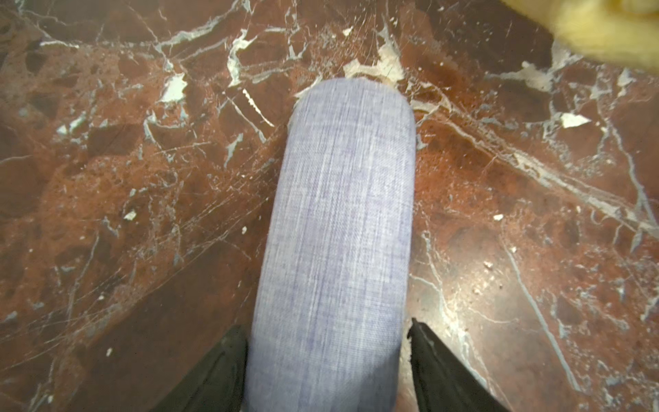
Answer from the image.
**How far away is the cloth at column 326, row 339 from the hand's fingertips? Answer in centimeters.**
Around 1.7 centimeters.

